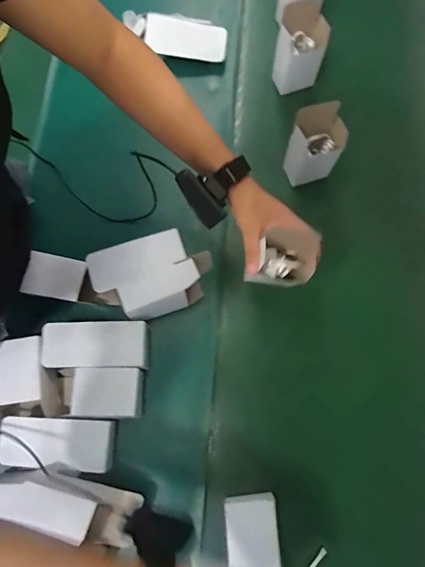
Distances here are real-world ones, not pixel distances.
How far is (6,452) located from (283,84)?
729 millimetres

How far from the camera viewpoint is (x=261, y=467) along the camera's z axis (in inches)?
21.14

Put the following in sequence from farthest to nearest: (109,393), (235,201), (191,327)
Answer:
(191,327) > (109,393) > (235,201)

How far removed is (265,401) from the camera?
572mm

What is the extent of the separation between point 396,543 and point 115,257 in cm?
53.4

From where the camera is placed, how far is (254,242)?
460 mm

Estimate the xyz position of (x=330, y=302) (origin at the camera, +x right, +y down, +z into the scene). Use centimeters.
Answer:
(17.7, 2.9, 58.7)

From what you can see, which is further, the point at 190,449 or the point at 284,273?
the point at 190,449

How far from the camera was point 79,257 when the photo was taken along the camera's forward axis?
59.4 cm

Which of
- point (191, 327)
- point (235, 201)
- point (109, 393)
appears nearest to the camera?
point (235, 201)

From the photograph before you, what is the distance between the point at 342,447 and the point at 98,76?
55.6cm

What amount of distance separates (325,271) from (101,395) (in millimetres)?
370

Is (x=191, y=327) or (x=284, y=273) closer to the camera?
(x=284, y=273)

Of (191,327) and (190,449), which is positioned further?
(191,327)

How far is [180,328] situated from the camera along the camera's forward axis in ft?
1.97

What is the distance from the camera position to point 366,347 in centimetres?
56.8

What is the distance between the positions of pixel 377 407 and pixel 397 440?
0.05m

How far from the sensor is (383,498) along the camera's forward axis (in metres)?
0.51

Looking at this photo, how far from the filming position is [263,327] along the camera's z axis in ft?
1.98

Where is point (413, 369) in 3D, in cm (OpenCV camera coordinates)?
(28.0, 12.0, 54.2)

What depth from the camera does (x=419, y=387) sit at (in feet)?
1.75

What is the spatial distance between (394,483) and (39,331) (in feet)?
1.74

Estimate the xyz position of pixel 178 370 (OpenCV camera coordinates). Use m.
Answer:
(-0.051, 0.129, 0.579)
